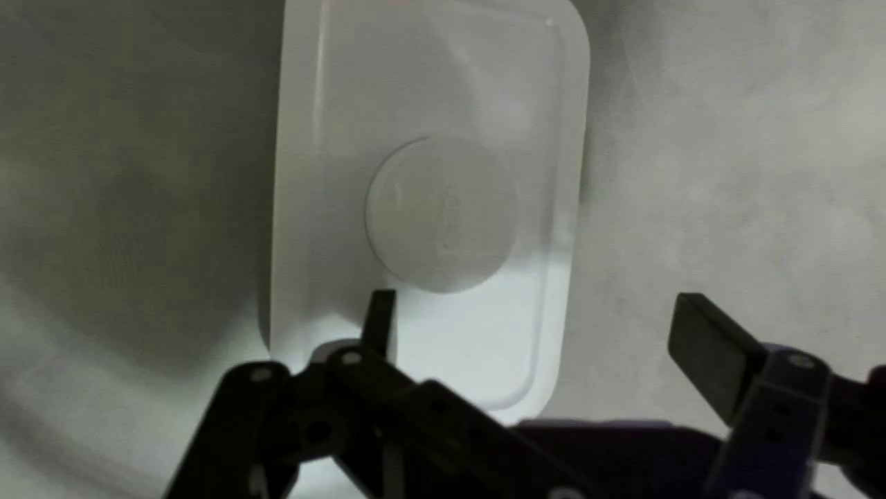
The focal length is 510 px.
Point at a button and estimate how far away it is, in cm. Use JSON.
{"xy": [444, 215], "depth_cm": 17.5}
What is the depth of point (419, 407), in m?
0.091
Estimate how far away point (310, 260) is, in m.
0.165
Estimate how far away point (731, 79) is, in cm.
24.6
